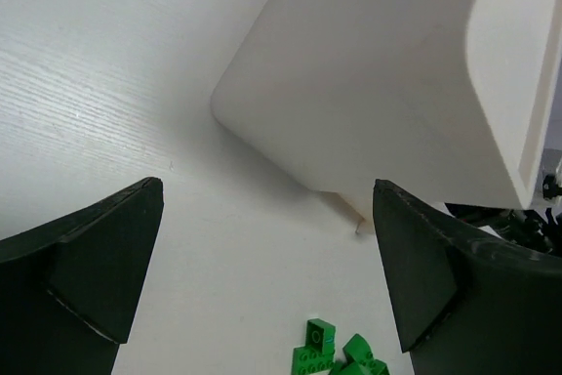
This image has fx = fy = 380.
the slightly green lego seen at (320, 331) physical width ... 3.5 centimetres
